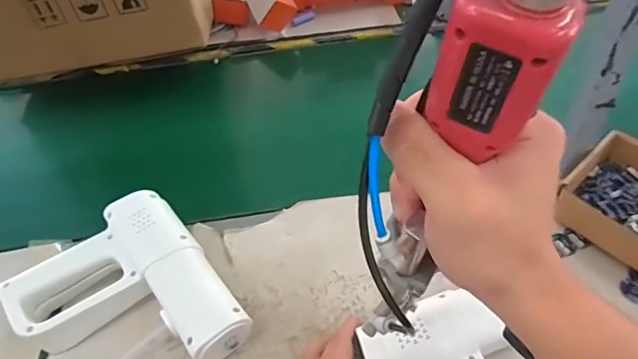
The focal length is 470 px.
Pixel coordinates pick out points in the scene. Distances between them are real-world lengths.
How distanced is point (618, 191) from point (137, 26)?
75.5 cm

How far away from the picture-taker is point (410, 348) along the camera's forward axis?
41.4cm

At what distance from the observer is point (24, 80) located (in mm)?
847

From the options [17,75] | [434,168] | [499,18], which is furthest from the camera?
[17,75]

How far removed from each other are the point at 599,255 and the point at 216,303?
41.7cm

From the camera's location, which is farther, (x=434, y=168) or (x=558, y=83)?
(x=558, y=83)

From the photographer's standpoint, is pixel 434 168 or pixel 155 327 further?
pixel 155 327

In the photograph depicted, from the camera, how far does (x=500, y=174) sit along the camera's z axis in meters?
0.18

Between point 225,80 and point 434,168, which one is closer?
point 434,168

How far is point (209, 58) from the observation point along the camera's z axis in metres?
0.88

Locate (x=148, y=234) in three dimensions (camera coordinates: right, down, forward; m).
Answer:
(-0.184, 0.059, 0.515)

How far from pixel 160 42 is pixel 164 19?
51 mm

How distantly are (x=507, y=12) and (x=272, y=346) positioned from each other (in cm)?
42.1

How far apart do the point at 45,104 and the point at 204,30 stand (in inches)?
14.11

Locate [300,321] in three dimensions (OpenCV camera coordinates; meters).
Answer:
(-0.018, 0.149, 0.497)

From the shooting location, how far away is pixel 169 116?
95.9 cm

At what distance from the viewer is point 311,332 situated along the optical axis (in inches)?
19.22

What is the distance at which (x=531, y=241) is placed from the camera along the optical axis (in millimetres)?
196

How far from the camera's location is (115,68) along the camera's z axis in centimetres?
87.9

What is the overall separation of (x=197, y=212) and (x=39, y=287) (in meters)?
0.55

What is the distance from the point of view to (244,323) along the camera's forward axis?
468mm

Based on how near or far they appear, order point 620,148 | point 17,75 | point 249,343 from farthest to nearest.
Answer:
point 17,75 > point 620,148 > point 249,343

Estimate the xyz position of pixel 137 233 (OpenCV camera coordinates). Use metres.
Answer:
(-0.195, 0.057, 0.515)
